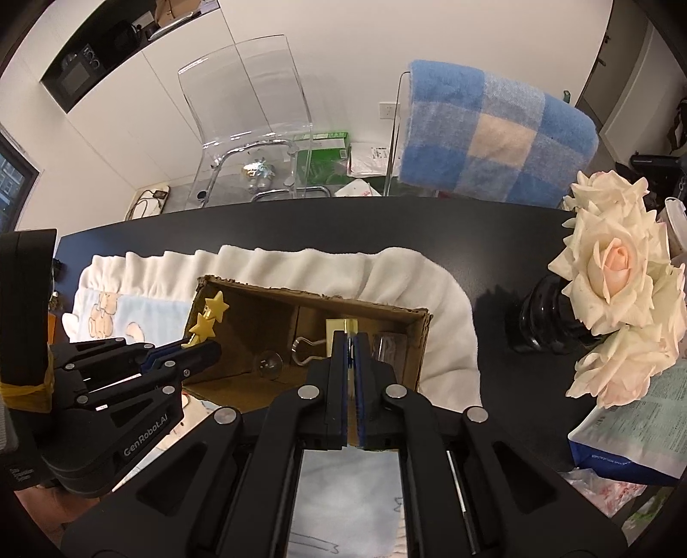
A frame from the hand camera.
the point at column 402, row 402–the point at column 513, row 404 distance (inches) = 12
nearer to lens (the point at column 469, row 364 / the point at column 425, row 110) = point at column 469, row 364
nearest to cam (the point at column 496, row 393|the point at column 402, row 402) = point at column 402, row 402
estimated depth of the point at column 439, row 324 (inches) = 12
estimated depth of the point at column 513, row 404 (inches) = 10
